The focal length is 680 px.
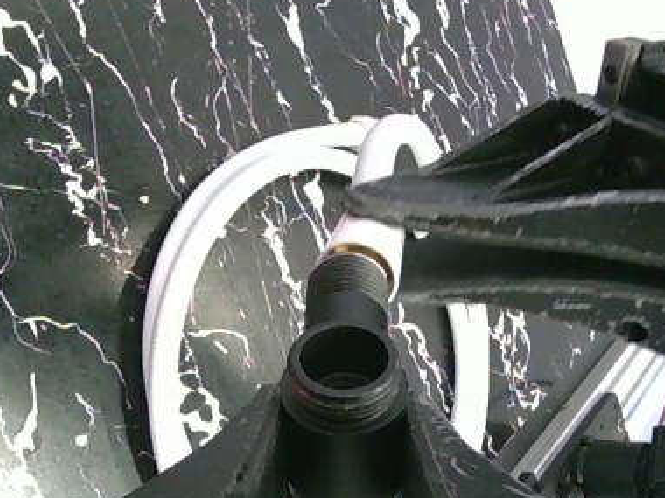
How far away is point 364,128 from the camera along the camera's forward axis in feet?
1.542

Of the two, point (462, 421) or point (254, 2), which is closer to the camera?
point (254, 2)

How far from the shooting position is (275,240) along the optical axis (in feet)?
1.379

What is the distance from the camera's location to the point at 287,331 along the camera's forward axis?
1.361 ft

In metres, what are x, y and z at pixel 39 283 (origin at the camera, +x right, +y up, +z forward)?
(-0.135, -0.017, 0.317)

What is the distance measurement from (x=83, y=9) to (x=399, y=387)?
12.19 inches

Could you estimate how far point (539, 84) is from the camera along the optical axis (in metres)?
0.688

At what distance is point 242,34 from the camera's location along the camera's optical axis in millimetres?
429

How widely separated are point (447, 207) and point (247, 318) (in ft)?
0.762

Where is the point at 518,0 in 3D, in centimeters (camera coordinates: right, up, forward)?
(18.2, 24.1, 68.3)

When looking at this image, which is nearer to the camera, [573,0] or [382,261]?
[382,261]

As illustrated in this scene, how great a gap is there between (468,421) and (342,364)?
1.312 feet

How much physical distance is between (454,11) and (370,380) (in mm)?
530

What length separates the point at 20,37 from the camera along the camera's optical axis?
0.333m

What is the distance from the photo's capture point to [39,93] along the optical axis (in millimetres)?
335

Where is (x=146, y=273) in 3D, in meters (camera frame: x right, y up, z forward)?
(-0.096, -0.013, 0.357)

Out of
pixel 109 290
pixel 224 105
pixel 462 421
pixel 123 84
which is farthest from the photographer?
pixel 462 421

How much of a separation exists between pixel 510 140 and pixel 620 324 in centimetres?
6.6

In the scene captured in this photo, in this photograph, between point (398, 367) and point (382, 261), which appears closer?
point (398, 367)

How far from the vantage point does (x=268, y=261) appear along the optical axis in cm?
41.3

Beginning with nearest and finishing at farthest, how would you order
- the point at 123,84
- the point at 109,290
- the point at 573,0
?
the point at 109,290 → the point at 123,84 → the point at 573,0

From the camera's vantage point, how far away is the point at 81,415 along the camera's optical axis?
1.046 ft

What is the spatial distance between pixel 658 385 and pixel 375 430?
2.573 feet
